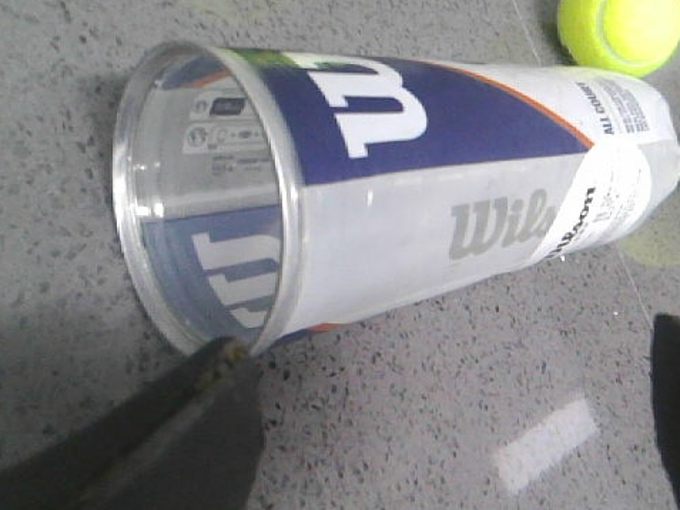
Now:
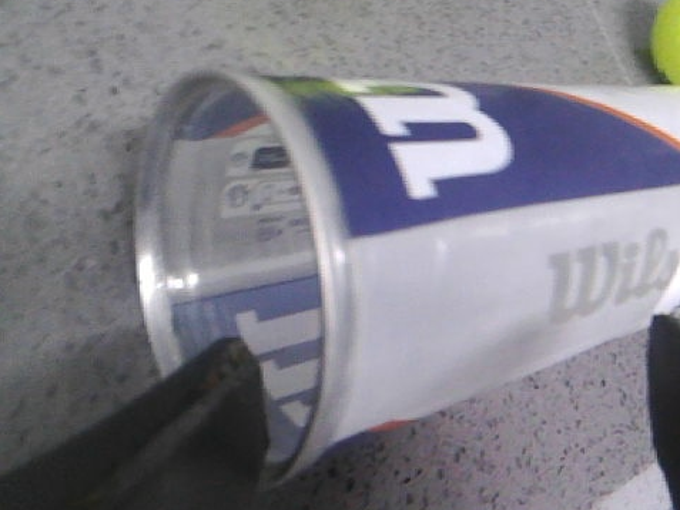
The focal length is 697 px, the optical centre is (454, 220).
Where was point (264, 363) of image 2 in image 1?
[215, 277]
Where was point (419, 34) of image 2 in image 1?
[350, 1]
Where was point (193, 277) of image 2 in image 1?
[158, 202]
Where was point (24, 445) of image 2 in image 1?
[22, 329]
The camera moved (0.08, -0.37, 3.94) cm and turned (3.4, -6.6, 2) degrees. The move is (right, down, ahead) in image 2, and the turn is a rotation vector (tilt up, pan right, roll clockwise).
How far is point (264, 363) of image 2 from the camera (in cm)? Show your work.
Match in image 1: (215, 277)
Lens distortion: small
Without the rotation = (215, 277) rotated by (-3.4, 6.6, -2) degrees = (303, 323)
Disparity in y = 323 - 363 = -40 px
Pixels from centre = 323 - 220 = 103 px
Depth = (focal length · move down - pixels from centre · move ahead) / disparity = (697 · (-0.37) - 103 · 3.94) / (-40) = (-257.89 - 405.82) / (-40) = -663.71 / (-40) = 16.6 cm
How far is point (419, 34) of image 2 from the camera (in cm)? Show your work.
Match in image 1: (350, 1)
Lens distortion: small
Without the rotation = (350, 1) rotated by (-3.4, 6.6, -2) degrees = (425, 50)
Disparity in y = 50 - 34 = 16 px
Pixels from centre = 50 - 220 = -170 px
Depth = (focal length · move down - pixels from centre · move ahead) / disparity = (697 · (-0.37) - (-170) · 3.94) / 16 = (-257.89 - (-669.8)) / 16 = 411.91 / 16 = 25.7 cm
